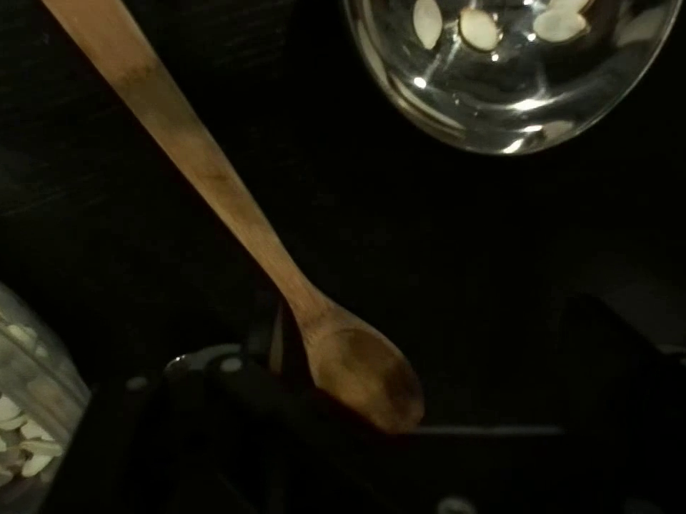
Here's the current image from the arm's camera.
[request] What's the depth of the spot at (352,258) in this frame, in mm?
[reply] 251
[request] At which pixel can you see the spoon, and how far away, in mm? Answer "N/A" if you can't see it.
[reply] (203,171), 216 millimetres
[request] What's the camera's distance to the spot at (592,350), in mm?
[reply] 147
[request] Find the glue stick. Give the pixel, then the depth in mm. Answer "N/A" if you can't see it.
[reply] N/A
